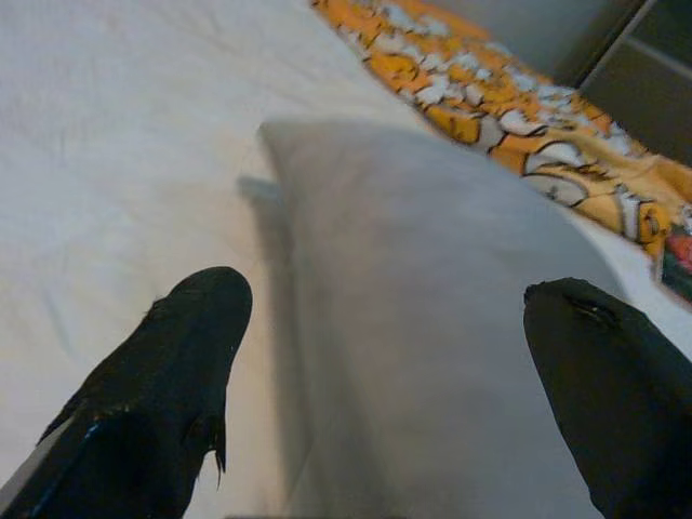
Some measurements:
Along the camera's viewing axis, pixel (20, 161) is 32 centimetres out.
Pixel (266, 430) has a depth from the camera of 26 centimetres.
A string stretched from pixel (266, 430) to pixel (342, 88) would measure 58 centimetres.
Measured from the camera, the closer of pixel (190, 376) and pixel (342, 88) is pixel (190, 376).
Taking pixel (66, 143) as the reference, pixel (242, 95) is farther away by 19 centimetres.
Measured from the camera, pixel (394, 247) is 25 centimetres away.
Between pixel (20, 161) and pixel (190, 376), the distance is 35 centimetres.
